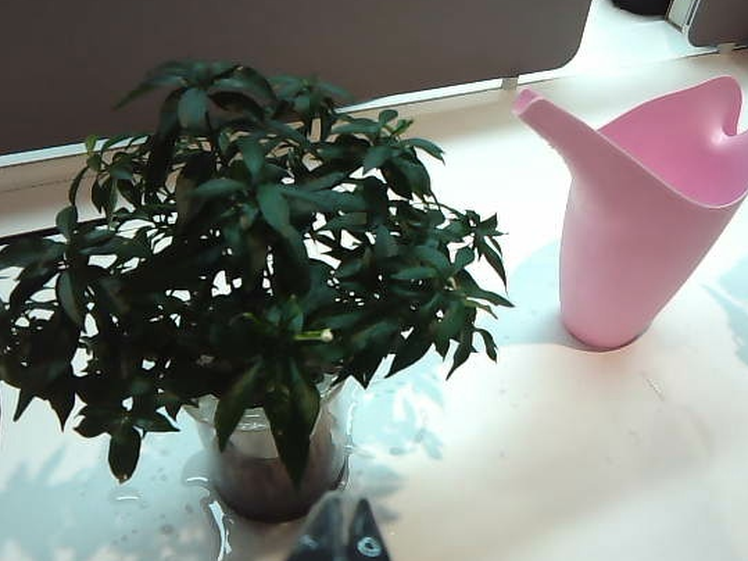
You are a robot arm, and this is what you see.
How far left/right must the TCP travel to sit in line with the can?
right by 17.3cm
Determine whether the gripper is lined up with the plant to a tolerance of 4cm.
no
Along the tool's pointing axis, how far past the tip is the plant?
13.4cm
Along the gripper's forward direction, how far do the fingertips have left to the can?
34.4cm
